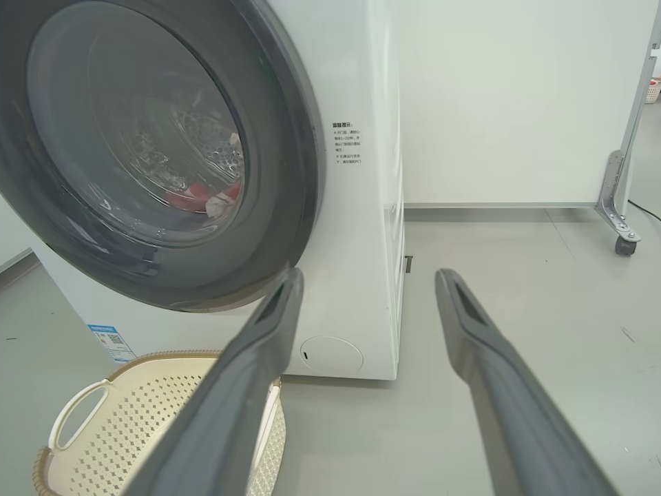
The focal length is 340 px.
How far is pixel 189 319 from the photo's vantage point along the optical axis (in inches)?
21.67

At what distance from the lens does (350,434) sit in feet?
1.683

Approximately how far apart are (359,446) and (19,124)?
0.611m

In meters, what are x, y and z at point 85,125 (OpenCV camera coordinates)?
(-0.325, -0.163, 0.465)

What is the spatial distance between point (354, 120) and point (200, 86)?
0.196 meters

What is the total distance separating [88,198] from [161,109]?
0.157 meters

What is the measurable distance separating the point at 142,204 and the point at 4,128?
0.172 m

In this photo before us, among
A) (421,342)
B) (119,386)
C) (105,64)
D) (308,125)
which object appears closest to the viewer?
(308,125)

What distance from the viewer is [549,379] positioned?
1.772 feet

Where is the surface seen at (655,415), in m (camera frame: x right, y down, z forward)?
(0.491, 0.254, 0.460)

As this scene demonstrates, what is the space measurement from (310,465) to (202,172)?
44.5 cm

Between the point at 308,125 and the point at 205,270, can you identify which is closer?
the point at 308,125

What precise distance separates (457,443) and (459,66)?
765 millimetres

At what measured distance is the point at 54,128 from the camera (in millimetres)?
427

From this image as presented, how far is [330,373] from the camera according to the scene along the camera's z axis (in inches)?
22.28

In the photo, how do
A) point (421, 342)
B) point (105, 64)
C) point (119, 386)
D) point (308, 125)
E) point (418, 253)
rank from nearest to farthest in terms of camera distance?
point (308, 125) < point (105, 64) < point (119, 386) < point (421, 342) < point (418, 253)

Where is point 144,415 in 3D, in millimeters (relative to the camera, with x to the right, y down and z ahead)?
(-285, 258, 536)

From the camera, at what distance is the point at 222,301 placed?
1.494 ft

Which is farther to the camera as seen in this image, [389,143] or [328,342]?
[328,342]

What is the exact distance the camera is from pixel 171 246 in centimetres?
47.0

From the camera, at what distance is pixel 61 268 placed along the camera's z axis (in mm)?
540

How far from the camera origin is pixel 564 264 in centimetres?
78.2
